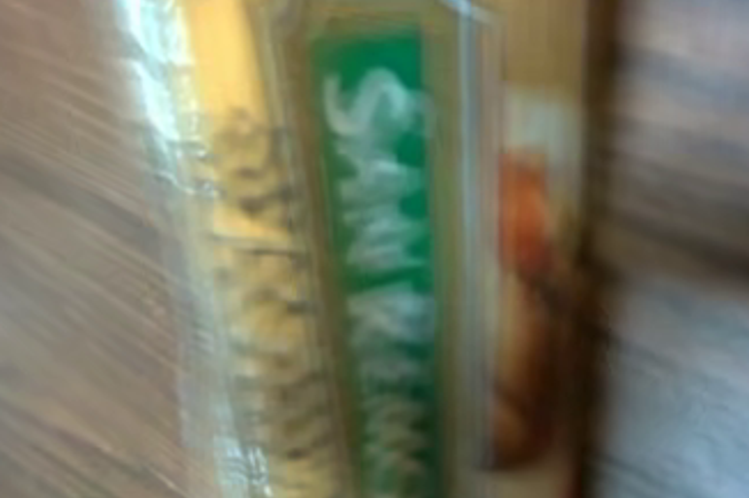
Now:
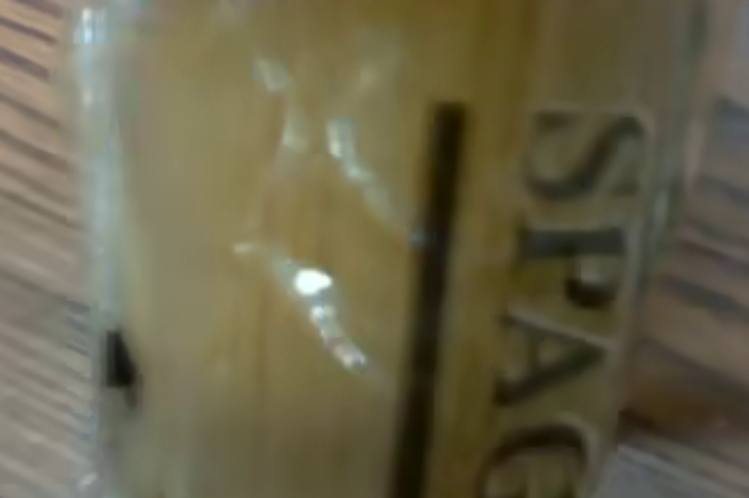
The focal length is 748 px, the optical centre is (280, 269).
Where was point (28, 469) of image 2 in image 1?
[223, 397]
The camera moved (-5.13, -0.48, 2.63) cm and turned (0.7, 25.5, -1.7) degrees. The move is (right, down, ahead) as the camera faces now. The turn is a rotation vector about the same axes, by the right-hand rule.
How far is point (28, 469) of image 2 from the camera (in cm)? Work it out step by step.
Same point in image 1: (223, 397)
Lens distortion: small
Corrected for the turn = (223, 397) rotated by (-0.7, -25.5, 1.7) degrees = (-155, 419)
Disparity in x = -155 − 28 = -183 px
Pixels from centre = -155 − 280 = -435 px
Depth = (focal length × move right − pixels from centre × move ahead) ÷ disparity = (748 × (-5.13) − (-435) × 2.63) ÷ (-183) = (-3837.24 − (-1144.05)) ÷ (-183) = -2693.19 ÷ (-183) = 14.7 cm
